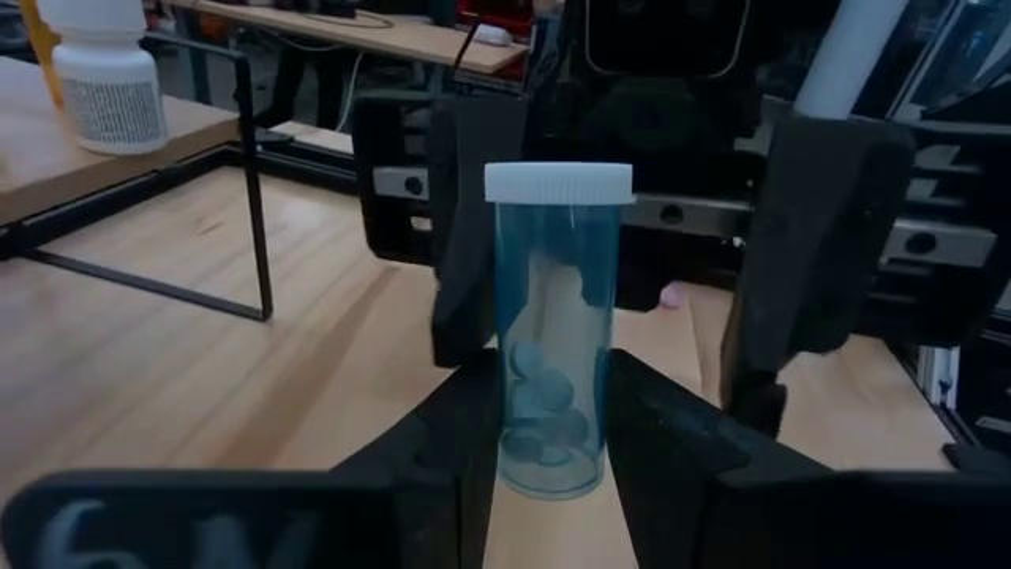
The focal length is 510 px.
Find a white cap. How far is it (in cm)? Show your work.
Position in the image: (522, 182)
Opposite edges: (485, 184), (631, 184)
Apparent span = 631 - 485 = 146 px
Physical span ≈ 2.6 cm
Distance from the camera = focal length * physical span / apparent span = 510 * 2.6 / 146 = 9.1 cm
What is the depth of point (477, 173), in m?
0.134
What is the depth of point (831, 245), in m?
0.115
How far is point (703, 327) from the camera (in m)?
0.477
